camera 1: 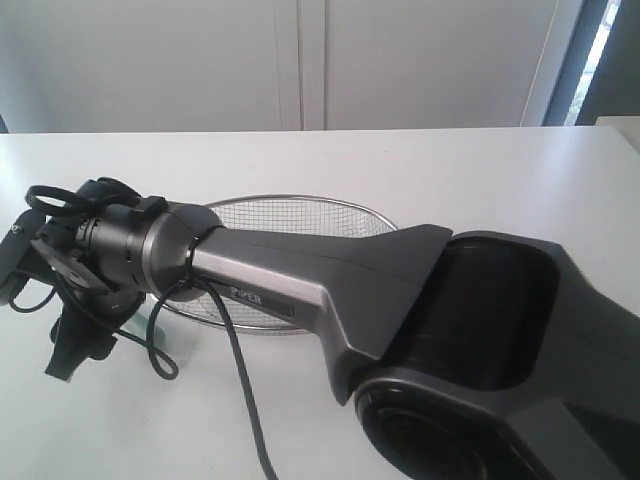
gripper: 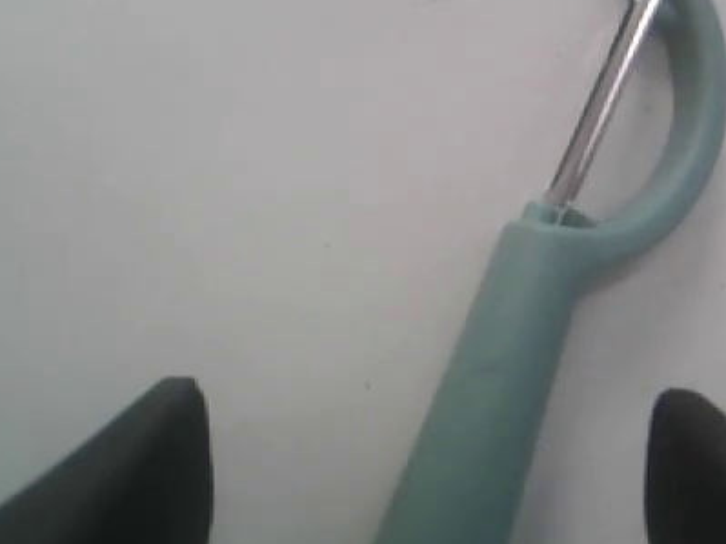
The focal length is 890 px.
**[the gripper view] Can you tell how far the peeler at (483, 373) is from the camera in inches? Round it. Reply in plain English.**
The depth at the peeler at (483, 373) is 6 in.

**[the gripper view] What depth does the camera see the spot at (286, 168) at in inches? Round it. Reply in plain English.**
The depth at the spot at (286, 168) is 6 in.

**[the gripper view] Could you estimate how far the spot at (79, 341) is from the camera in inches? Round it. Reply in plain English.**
The distance from the camera to the spot at (79, 341) is 6 in.

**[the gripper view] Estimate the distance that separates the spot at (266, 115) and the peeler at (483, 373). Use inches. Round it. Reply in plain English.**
The vector from the spot at (266, 115) to the peeler at (483, 373) has a length of 2 in.

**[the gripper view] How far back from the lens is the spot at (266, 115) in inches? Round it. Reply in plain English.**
The z-distance from the camera to the spot at (266, 115) is 6 in.

